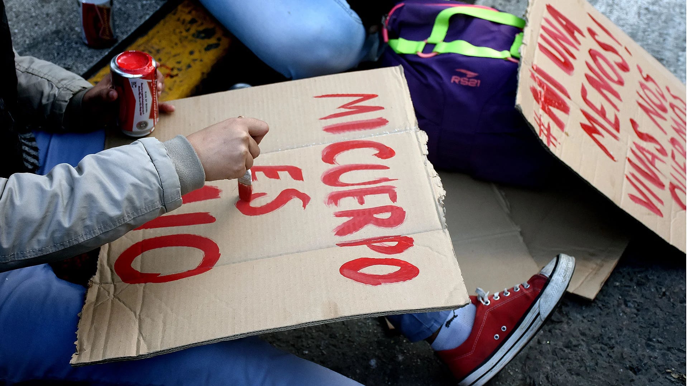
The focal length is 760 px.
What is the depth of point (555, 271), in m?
1.216
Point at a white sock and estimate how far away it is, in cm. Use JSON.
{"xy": [455, 328], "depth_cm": 117.5}
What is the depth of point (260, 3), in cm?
142.5
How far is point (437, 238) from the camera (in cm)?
98.8
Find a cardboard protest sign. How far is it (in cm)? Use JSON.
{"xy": [289, 227], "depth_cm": 101.1}
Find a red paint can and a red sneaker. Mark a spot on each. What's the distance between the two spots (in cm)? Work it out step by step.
Red paint can: at (135, 92), depth: about 107.1 cm
Red sneaker: at (507, 323), depth: about 119.1 cm
Offset across the image: about 64.6 cm
Depth offset = 119.1 - 107.1 = 12.0 cm
Total distance = sqrt(offset across the image^2 + depth offset^2) = sqrt(64.6^2 + 12.0^2) = 65.7 cm
